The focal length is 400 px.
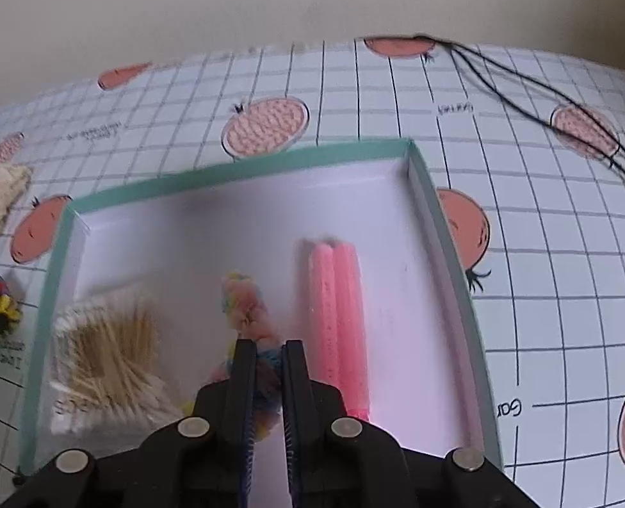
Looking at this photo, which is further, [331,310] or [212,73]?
[212,73]

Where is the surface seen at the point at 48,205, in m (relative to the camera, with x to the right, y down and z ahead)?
(-0.219, -0.040, 0.274)

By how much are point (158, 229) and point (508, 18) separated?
0.39 m

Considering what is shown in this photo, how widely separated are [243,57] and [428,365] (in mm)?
310

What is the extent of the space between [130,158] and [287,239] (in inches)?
6.35

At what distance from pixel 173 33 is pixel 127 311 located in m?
0.32

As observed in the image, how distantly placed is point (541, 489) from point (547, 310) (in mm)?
94

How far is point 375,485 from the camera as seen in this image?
61 mm

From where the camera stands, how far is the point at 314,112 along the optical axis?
0.28 metres

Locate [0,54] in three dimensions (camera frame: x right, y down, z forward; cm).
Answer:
(-41.2, -27.5, 35.5)

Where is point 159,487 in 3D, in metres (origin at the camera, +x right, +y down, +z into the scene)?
(-0.025, 0.041, 0.056)

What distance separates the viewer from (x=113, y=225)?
0.808ft

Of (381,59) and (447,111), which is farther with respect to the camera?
(381,59)

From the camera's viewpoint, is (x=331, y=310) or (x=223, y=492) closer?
(x=223, y=492)

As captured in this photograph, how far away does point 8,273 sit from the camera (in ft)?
0.80

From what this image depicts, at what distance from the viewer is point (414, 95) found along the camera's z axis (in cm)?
28.1

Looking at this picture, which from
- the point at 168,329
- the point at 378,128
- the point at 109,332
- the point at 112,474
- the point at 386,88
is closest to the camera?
the point at 112,474

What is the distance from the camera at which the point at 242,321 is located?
132 mm

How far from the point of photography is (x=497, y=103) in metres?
0.27

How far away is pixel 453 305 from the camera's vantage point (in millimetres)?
181

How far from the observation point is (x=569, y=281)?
7.58 inches

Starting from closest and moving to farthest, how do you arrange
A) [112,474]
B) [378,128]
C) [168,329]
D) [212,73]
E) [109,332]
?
[112,474] < [109,332] < [168,329] < [378,128] < [212,73]

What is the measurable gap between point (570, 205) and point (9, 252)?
42.2 cm
